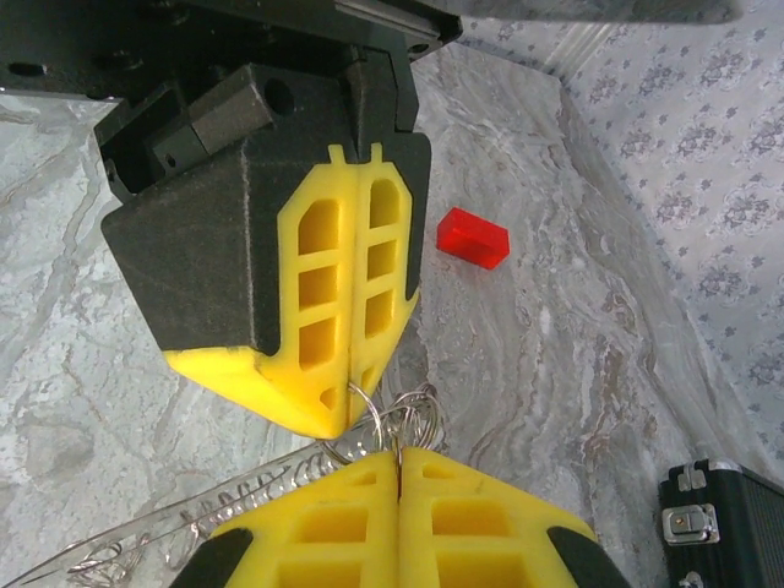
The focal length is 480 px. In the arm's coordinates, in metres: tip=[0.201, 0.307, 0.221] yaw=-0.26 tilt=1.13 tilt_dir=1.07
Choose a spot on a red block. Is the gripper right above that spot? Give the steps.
Red block: pixel (469, 238)
Where the gripper would land: (217, 576)
Gap right in the image ≈ 0.155 m
Gap up in the image ≈ 0.258 m
Image right, in the arm's axes = (cos(yaw), sin(yaw)) = (cos(-0.26), sin(-0.26)) = (0.966, -0.257)
Image up, in the arm's axes = (-sin(yaw), cos(yaw)) = (0.257, 0.966)
Move = gap right · image right + gap up · image up = 0.155 · (0.966, -0.257) + 0.258 · (0.257, 0.966) = (0.216, 0.209) m
Goal = tip + move = (0.201, 0.307) + (0.216, 0.209) = (0.417, 0.516) m
Distance to move = √(0.216² + 0.209²) = 0.301 m
Lined up (within 0.02 m)? 0.301 ≥ 0.02, so no
